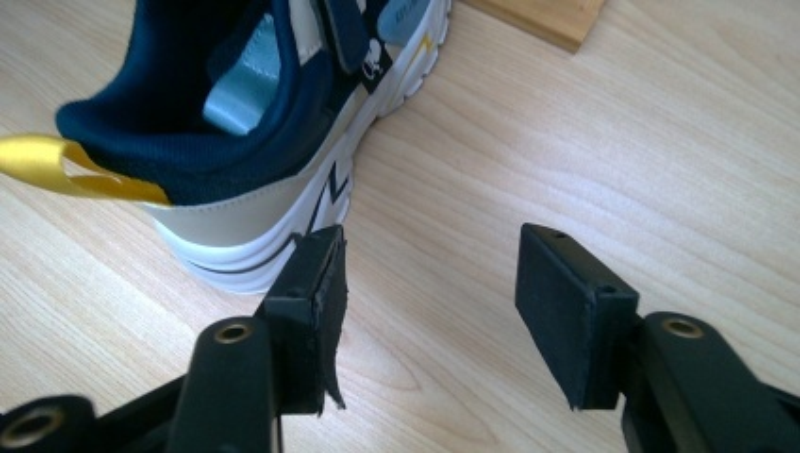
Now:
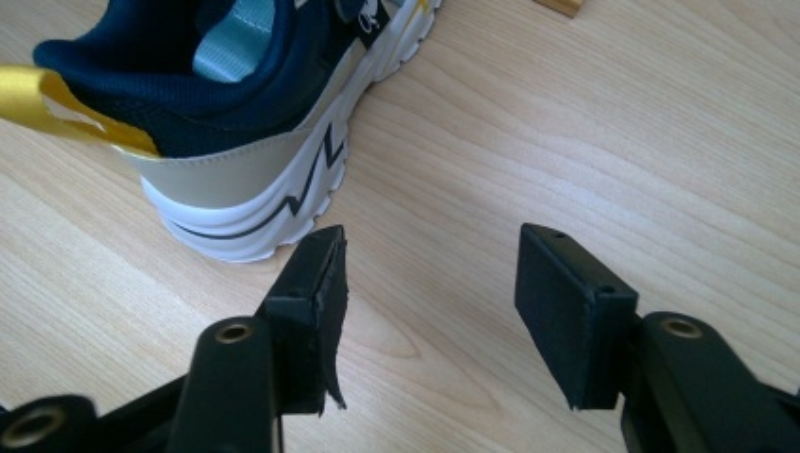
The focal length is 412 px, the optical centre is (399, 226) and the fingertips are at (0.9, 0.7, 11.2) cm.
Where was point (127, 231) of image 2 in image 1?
[139, 259]
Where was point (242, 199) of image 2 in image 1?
[249, 237]
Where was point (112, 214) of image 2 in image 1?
[125, 243]
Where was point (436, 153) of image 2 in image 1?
[439, 188]
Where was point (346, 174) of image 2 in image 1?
[350, 207]
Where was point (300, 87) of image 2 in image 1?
[305, 135]
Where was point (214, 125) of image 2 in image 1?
[221, 177]
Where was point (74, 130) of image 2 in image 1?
[90, 192]
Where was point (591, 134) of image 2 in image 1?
[591, 169]
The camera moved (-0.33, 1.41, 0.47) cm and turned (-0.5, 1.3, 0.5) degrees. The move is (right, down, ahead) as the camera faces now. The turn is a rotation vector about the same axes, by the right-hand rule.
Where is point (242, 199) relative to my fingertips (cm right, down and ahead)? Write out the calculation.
In image 1: (249, 237)
Lens distortion: small
Without the rotation = (249, 237) rotated by (0.5, -1.3, -0.5) degrees = (238, 235)
Disparity in y = 235 − 199 = 36 px
Pixels from centre = 235 − 226 = 9 px
Depth = (focal length × move down − pixels from centre × move ahead) / disparity = (412 × 1.41 − 9 × 0.47) / 36 = (580.92 − 4.23) / 36 = 576.69 / 36 = 16.0 cm
Right of the camera = (x − centre x) × depth / focal length = (242 − 399) × 16.0 / 412 = -6.1 cm
Down from the camera = (y − centre y) × depth / focal length = (199 − 226) × 16.0 / 412 = -1.0 cm
Offset = (right, down, depth) − fingertips = (-6.1, -1.0, 16.0) − (0.9, 0.7, 11.2) = (-7.0, -1.7, 4.8) cm
Would closing now pinch that exact spot? no
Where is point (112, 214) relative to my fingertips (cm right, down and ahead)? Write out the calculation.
In image 1: (125, 243)
Lens distortion: small
Without the rotation = (125, 243) rotated by (0.5, -1.3, -0.5) degrees = (112, 242)
Disparity in y = 242 − 214 = 28 px
Pixels from centre = 242 − 226 = 16 px
Depth = (focal length × move down − pixels from centre × move ahead) / disparity = (412 × 1.41 − 16 × 0.47) / 28 = (580.92 − 7.52) / 28 = 573.4 / 28 = 20.5 cm
Right of the camera = (x − centre x) × depth / focal length = (112 − 399) × 20.5 / 412 = -14.3 cm
Down from the camera = (y − centre y) × depth / focal length = (214 − 226) × 20.5 / 412 = -0.6 cm
Offset = (right, down, depth) − fingertips = (-14.3, -0.6, 20.5) − (0.9, 0.7, 11.2) = (-15.2, -1.3, 9.3) cm
Would closing now pinch that exact spot? no
